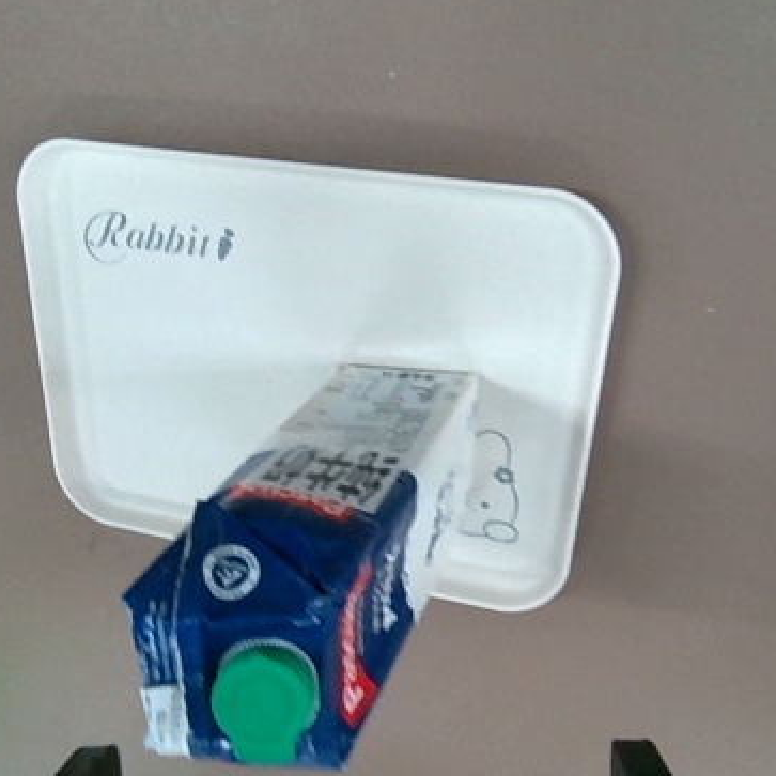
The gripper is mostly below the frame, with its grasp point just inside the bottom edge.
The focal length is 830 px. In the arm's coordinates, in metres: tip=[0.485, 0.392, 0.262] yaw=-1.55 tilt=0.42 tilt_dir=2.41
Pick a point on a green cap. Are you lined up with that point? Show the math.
Green cap: at (268, 697)
Going straight down, the gripper lands at: (555, 365)
Gap right in the image ≈ -0.056 m
Gap up in the image ≈ -0.048 m
Image right, in the arm's axes = (cos(yaw), sin(yaw)) = (cos(-1.55), sin(-1.55)) = (0.021, -1.000)
Image up, in the arm's axes = (-sin(yaw), cos(yaw)) = (1.000, 0.021)
Move = gap right × image right + gap up × image up = -0.056 × (0.021, -1.000) + (-0.048) × (1.000, 0.021) = (-0.049, 0.055) m
Target = tip + move = (0.485, 0.392) + (-0.049, 0.055) = (0.436, 0.447) m
Length of the move = √((-0.049)² + 0.055²) = 0.074 m
Lined up (within 0.02 m)? 0.074 ≥ 0.02, so no
